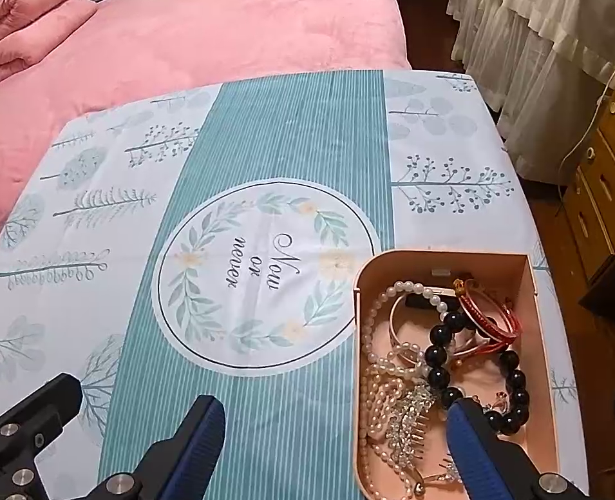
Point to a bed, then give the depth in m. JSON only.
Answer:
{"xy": [215, 25], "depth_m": 1.075}

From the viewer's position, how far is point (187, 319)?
12.71 inches

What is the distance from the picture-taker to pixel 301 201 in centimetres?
38.7

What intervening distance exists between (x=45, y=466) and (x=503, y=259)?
423 mm

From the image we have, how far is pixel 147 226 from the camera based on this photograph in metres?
0.395

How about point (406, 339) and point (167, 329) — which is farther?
point (167, 329)

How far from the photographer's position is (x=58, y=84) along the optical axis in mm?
1070

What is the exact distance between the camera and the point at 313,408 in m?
0.266

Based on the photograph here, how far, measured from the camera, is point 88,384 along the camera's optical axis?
296mm

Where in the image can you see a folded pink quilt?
[16, 25]

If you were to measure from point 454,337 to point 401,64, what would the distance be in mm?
741

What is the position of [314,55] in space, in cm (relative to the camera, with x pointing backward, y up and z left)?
(-83.2, 45.0, -0.9)

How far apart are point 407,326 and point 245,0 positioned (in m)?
1.370

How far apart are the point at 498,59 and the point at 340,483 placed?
5.063 feet

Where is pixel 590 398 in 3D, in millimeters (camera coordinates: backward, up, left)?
(-802, -372, -758)

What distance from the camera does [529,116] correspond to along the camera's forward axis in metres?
1.040

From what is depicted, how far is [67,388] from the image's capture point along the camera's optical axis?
0.134 metres

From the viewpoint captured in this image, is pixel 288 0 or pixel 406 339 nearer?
pixel 406 339

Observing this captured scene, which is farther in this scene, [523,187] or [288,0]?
[523,187]
